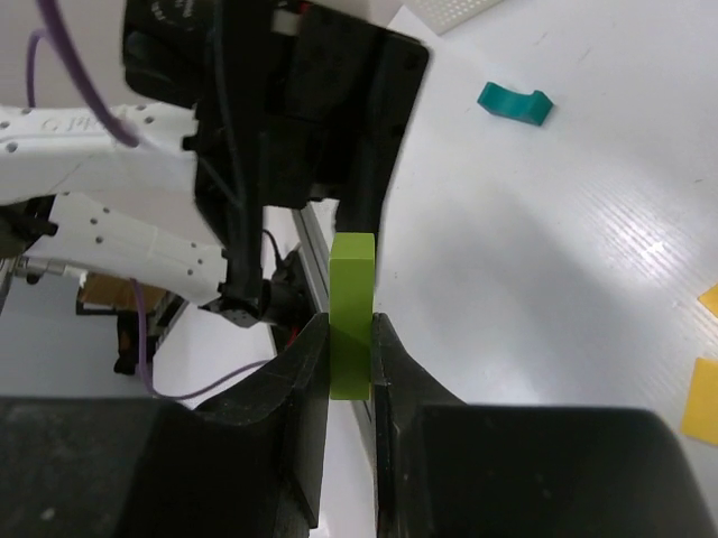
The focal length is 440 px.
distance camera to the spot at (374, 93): 20.6cm
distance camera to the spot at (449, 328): 44.8cm
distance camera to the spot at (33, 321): 244.8cm
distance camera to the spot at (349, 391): 13.9cm
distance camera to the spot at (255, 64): 17.7cm
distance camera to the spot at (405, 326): 49.5cm
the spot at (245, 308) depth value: 56.4cm
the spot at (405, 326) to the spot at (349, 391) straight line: 36.0cm
